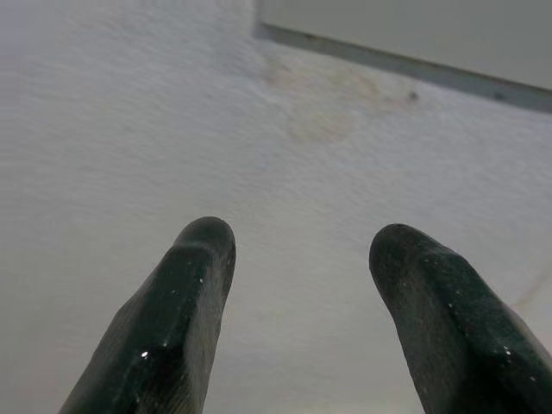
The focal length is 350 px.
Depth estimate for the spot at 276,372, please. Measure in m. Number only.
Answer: 0.310
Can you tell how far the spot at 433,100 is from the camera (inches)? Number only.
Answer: 7.4
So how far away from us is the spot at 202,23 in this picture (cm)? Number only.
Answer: 16.0
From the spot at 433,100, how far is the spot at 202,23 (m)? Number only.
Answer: 0.125
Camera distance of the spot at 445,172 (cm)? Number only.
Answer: 21.4
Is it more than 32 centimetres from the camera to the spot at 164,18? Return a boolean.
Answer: False
